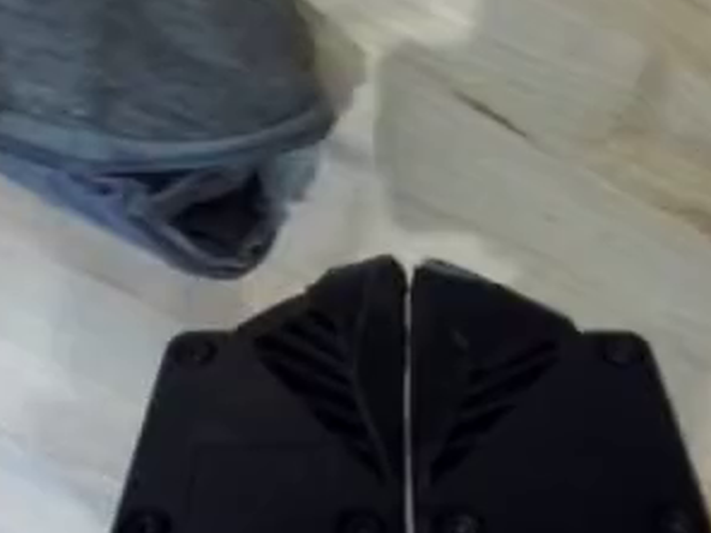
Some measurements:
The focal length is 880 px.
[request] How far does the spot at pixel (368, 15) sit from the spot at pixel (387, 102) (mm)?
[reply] about 30mm
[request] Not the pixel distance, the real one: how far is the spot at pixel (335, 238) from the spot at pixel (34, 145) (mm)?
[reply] about 125mm
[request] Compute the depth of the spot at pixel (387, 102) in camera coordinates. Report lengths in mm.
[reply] about 298mm
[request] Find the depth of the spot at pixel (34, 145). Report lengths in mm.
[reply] about 228mm
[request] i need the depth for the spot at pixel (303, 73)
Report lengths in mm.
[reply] about 255mm
